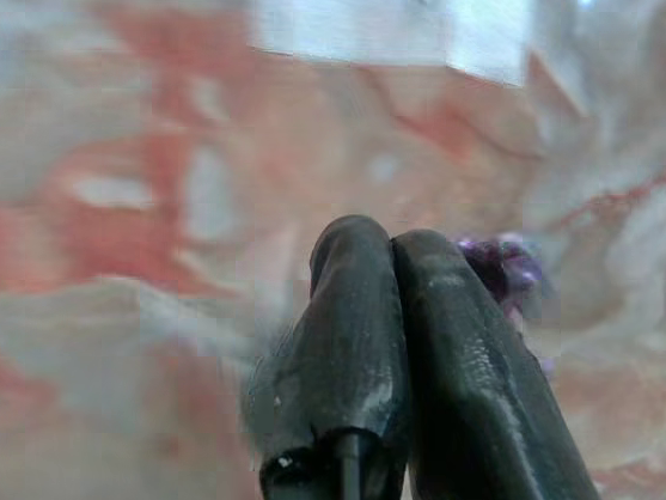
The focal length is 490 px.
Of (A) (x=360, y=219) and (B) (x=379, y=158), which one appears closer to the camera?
(A) (x=360, y=219)

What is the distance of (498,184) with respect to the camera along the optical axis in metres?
0.204

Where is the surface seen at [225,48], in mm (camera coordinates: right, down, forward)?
(-33, -61, 147)

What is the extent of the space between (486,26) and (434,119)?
0.116 ft

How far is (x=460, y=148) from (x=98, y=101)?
128 millimetres

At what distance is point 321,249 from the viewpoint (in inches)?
3.42

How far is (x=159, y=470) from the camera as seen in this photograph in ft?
0.669

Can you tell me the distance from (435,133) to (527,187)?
0.179ft

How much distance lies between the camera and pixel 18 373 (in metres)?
0.167

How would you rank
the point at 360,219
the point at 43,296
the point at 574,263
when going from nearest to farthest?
the point at 360,219 < the point at 43,296 < the point at 574,263

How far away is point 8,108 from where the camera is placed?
0.135 m

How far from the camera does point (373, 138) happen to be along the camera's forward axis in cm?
17.6

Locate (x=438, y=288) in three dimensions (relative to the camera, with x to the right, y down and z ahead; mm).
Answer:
(15, 5, 68)

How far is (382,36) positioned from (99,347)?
0.145m

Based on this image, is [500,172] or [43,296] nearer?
[43,296]

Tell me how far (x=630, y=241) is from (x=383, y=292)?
0.231 m

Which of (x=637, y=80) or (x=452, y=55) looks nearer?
(x=452, y=55)

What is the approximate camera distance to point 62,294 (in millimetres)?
160

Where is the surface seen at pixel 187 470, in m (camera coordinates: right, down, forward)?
(-0.063, 0.096, 0.209)

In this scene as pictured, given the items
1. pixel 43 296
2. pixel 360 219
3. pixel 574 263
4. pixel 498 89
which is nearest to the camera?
pixel 360 219

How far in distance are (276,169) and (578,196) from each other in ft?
0.465

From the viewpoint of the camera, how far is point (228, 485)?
221 mm

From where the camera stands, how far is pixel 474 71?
0.178 metres
